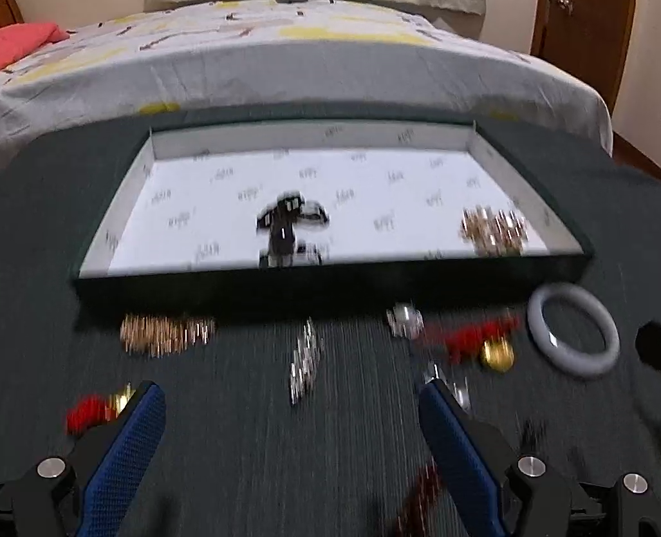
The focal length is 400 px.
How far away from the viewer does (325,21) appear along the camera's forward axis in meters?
0.780

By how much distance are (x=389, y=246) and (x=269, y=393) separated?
0.131m

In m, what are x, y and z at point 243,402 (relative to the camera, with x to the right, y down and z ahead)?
(-0.039, 0.061, 0.172)

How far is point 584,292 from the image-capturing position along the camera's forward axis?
227mm

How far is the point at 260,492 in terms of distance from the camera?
0.141 meters

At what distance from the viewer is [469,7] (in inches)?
63.63

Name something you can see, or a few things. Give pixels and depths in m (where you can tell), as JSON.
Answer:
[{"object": "bed", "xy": [229, 56], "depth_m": 0.530}, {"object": "gold pearl brooch", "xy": [493, 232], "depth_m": 0.263}, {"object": "pale bangle", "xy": [575, 339]}, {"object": "black cord necklace", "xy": [290, 225]}, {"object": "shallow white-lined tray", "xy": [113, 249], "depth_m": 0.243}]

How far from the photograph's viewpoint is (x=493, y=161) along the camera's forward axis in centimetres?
34.7

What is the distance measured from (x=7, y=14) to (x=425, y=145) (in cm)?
228.8

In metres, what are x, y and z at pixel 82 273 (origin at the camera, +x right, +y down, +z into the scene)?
(-0.129, 0.002, 0.179)

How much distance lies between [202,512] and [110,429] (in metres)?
0.078

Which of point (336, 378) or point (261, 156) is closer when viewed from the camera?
point (336, 378)

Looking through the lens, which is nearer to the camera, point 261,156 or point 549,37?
point 261,156

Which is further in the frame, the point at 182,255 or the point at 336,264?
the point at 182,255

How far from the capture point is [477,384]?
0.186 meters

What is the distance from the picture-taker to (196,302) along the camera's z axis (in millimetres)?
201

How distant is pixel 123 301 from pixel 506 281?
22.2cm

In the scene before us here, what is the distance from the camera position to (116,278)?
0.182 m
